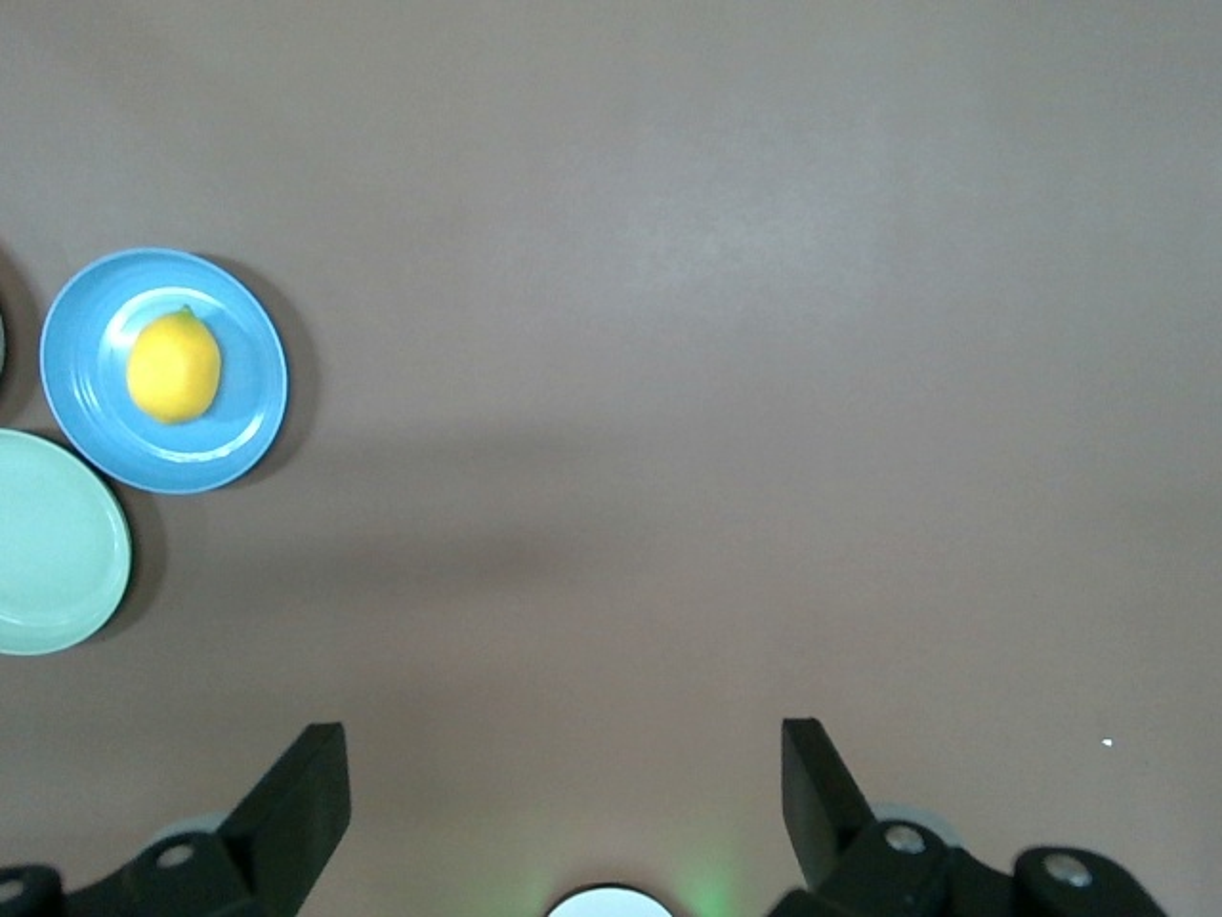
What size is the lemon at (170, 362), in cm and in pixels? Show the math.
Real size ≈ 7.8 cm
Edge pixels: (151, 324), (198, 418)
Size in pixels = √((198 − 151)² + (418 − 324)²) = 105 px
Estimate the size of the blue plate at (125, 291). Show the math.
Real size ≈ 19.9 cm
Edge pixels: (72, 279), (255, 463)
Size in pixels = √((255 − 72)² + (463 − 279)²) = 260 px
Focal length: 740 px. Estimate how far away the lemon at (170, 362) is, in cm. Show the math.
Distance from the camera = focal length × real size ÷ size in pixels = 740 × 7.8 ÷ 105 = 55.0 cm
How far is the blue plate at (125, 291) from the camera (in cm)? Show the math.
Distance from the camera = focal length × real size ÷ size in pixels = 740 × 19.9 ÷ 260 = 56.6 cm
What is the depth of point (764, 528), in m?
0.645
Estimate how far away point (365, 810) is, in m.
0.697
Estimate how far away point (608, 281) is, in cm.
60.5
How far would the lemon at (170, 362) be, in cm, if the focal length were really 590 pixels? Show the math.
Distance from the camera = focal length × real size ÷ size in pixels = 590 × 7.8 ÷ 105 = 43.8 cm
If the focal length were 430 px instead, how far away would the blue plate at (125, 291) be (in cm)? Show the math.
Distance from the camera = focal length × real size ÷ size in pixels = 430 × 19.9 ÷ 260 = 32.9 cm
